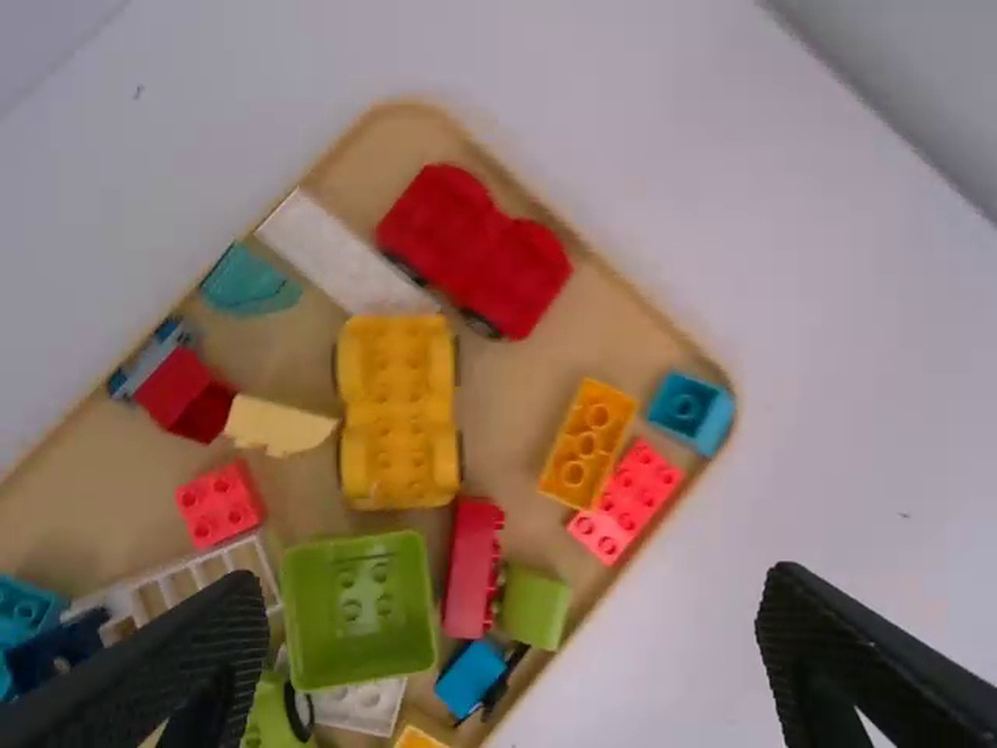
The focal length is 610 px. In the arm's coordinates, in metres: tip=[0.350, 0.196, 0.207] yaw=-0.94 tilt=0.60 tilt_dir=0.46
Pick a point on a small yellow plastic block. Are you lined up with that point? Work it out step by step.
Small yellow plastic block: at (600, 413)
Going straight down, the gripper lands at: (465, 507)
Gap right in the image ≈ 0.071 m
Gap up in the image ≈ 0.048 m
Image right, in the arm's axes = (cos(yaw), sin(yaw)) = (cos(-0.94), sin(-0.94)) = (0.590, -0.808)
Image up, in the arm's axes = (-sin(yaw), cos(yaw)) = (0.808, 0.590)
Move = gap right × image right + gap up × image up = 0.071 × (0.590, -0.808) + 0.048 × (0.808, 0.590) = (0.081, -0.029) m
New position = tip + move = (0.350, 0.196) + (0.081, -0.029) = (0.431, 0.167) m
Distance to move = √(0.081² + (-0.029)²) = 0.086 m
Lined up (within 0.02 m)? 0.086 ≥ 0.02, so no
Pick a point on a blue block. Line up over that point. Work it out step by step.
Blue block: at (694, 409)
Going straight down, the gripper lands at: (465, 507)
Gap right in the image ≈ 0.122 m
Gap up in the image ≈ 0.050 m
Image right, in the arm's axes = (cos(yaw), sin(yaw)) = (cos(-0.94), sin(-0.94)) = (0.590, -0.808)
Image up, in the arm's axes = (-sin(yaw), cos(yaw)) = (0.808, 0.590)
Move = gap right × image right + gap up × image up = 0.122 × (0.590, -0.808) + 0.050 × (0.808, 0.590) = (0.112, -0.069) m
New position = tip + move = (0.350, 0.196) + (0.112, -0.069) = (0.462, 0.127) m
Distance to move = √(0.112² + (-0.069)²) = 0.132 m
Lined up already (within 0.02 m)? 0.132 ≥ 0.02, so no
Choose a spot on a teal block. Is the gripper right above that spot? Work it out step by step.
Teal block: at (243, 287)
Going straight down, the gripper lands at: (465, 507)
Gap right in the image ≈ -0.109 m
Gap up in the image ≈ 0.107 m
Image right, in the arm's axes = (cos(yaw), sin(yaw)) = (cos(-0.94), sin(-0.94)) = (0.590, -0.808)
Image up, in the arm's axes = (-sin(yaw), cos(yaw)) = (0.808, 0.590)
Move = gap right × image right + gap up × image up = -0.109 × (0.590, -0.808) + 0.107 × (0.808, 0.590) = (0.022, 0.151) m
New position = tip + move = (0.350, 0.196) + (0.022, 0.151) = (0.372, 0.347) m
Distance to move = √(0.022² + 0.151²) = 0.153 m
Lined up (within 0.02 m)? 0.153 ≥ 0.02, so no
